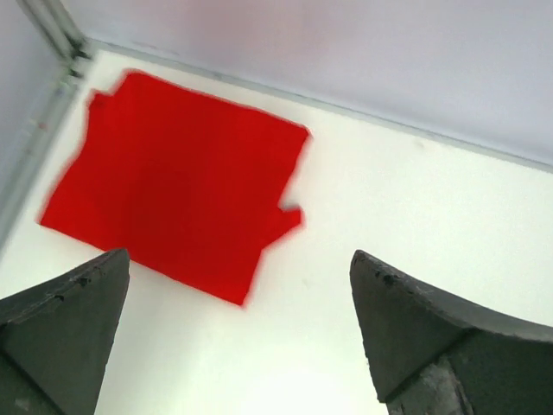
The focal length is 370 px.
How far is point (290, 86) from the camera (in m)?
0.434
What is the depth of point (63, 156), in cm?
43.7
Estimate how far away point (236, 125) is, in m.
0.440
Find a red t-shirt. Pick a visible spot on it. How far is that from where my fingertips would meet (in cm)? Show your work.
Where the fingertips would meet: at (235, 258), depth ≈ 14.9 cm
Red t-shirt: at (176, 203), depth ≈ 41.6 cm
Forward = object depth - fingertip depth = 41.6 - 14.9 = 26.7 cm
Right of the fingertips ≈ -7.0 cm
Down from the fingertips ≈ -2.8 cm
Straight-line distance = √(forward² + right² + down²) = √(26.7² + (-7.0)² + (-2.8)²) = 27.7 cm
